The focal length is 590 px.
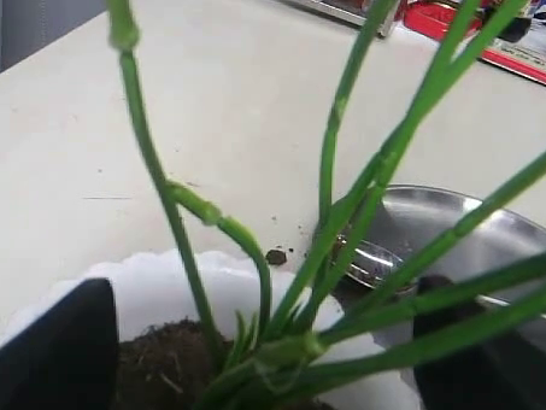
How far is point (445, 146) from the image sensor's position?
520 mm

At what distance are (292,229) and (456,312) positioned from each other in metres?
0.275

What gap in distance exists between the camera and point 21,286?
11.41 inches

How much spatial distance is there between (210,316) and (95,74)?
0.334 metres

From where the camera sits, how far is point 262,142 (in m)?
0.454

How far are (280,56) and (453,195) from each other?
26.4 centimetres

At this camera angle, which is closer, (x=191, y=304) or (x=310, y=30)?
(x=191, y=304)

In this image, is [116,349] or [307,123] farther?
[307,123]

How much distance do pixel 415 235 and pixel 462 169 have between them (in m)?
0.131

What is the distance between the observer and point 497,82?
2.232 feet

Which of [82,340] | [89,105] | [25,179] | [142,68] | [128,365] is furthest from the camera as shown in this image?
[142,68]

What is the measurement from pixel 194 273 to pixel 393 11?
593 mm

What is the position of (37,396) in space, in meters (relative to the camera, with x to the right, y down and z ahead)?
(-0.032, 0.026, 0.083)

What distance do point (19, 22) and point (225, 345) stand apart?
1.004m

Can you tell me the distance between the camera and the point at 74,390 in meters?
0.097

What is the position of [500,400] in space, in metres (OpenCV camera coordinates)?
(0.031, 0.026, 0.084)

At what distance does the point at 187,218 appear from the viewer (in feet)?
1.191

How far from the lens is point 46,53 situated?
49.3 centimetres

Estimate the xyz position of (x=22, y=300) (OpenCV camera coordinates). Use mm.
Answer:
(-119, 45, 283)

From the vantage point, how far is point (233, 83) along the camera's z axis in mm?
526

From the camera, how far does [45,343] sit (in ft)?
0.296

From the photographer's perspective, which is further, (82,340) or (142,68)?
(142,68)

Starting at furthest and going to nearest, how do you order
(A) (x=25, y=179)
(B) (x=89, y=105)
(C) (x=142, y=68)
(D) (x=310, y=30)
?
(D) (x=310, y=30), (C) (x=142, y=68), (B) (x=89, y=105), (A) (x=25, y=179)
